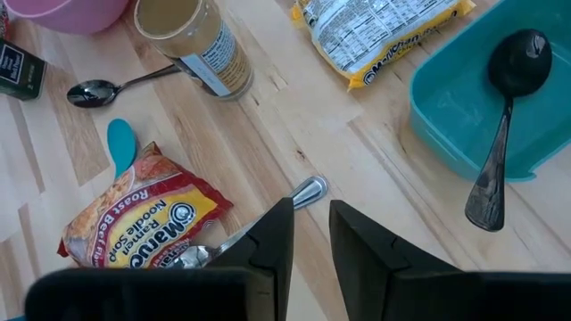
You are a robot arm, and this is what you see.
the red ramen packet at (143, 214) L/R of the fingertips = left
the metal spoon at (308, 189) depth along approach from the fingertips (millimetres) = 145
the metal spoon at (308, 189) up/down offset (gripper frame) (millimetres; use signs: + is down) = 62
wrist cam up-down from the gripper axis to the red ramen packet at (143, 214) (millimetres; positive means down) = 77
